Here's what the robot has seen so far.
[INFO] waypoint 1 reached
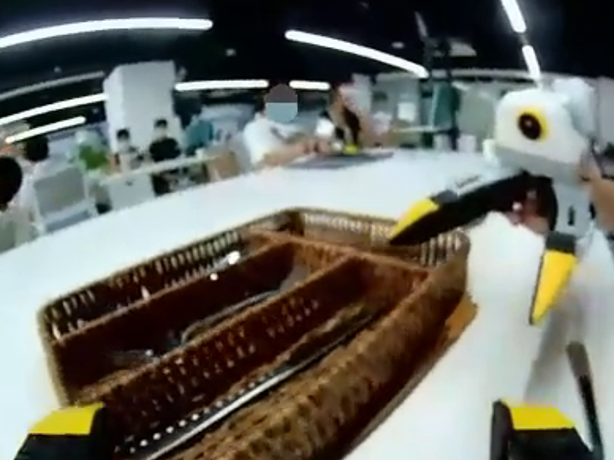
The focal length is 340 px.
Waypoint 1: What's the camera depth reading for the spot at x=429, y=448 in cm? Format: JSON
{"estimate_cm": 14.7}

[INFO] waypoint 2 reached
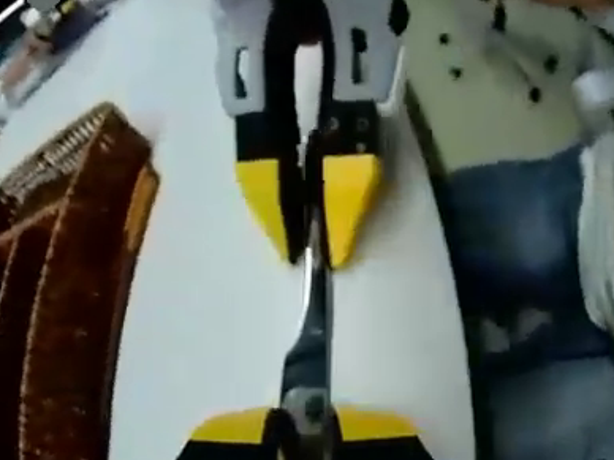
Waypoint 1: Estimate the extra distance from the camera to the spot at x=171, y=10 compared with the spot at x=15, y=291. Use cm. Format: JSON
{"estimate_cm": 249.4}

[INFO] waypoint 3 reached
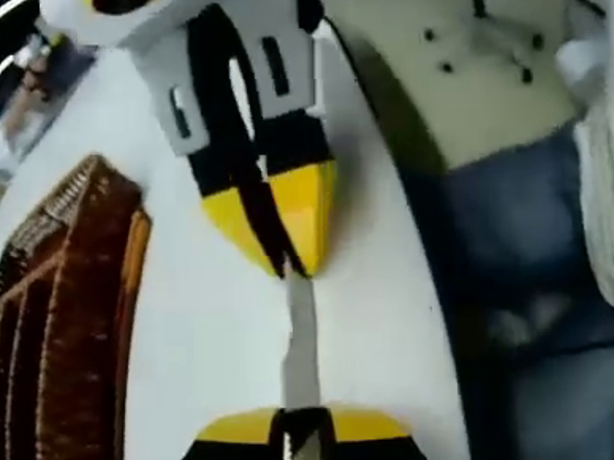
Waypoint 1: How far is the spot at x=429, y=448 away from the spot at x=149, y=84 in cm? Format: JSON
{"estimate_cm": 453.9}

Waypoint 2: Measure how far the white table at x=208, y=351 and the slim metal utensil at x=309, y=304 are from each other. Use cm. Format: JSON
{"estimate_cm": 5.5}

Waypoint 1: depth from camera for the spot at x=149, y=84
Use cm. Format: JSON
{"estimate_cm": 366.4}

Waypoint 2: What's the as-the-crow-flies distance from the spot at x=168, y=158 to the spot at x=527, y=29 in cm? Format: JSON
{"estimate_cm": 194.8}

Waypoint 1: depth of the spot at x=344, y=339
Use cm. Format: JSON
{"estimate_cm": 24.4}

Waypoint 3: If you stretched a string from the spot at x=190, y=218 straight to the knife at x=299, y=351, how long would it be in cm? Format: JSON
{"estimate_cm": 12.4}

